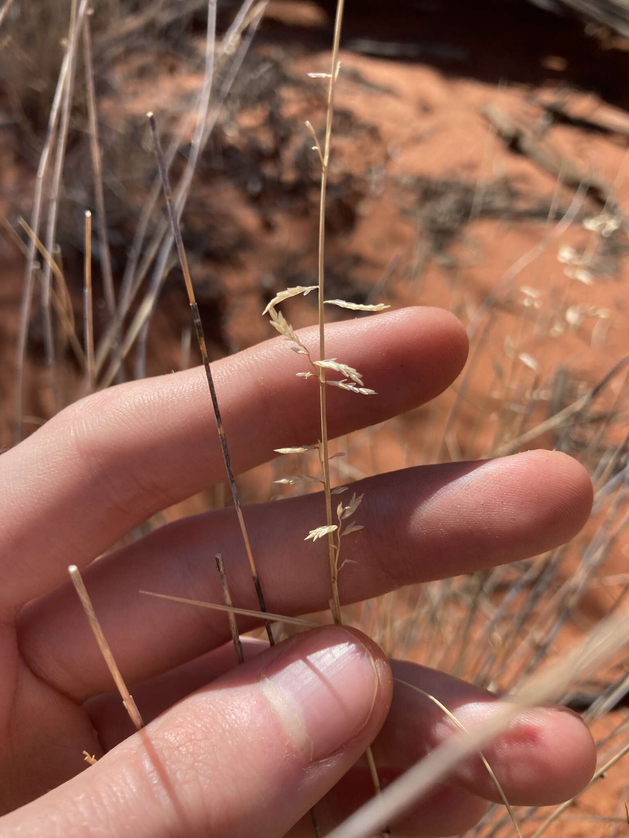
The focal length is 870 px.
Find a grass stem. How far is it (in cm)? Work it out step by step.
Position in the image: (105, 647)
Edge pixels: (71, 565), (140, 729)
Span in the image = √((140 - 71)² + (729 - 565)²) = 178 px
Real span ≈ 2.3 cm
Distance = focal length × real span / span in the image = 870 × 2.3 / 178 = 11.2 cm
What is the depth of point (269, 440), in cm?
15.2
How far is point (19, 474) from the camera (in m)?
0.15
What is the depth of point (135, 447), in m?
0.15
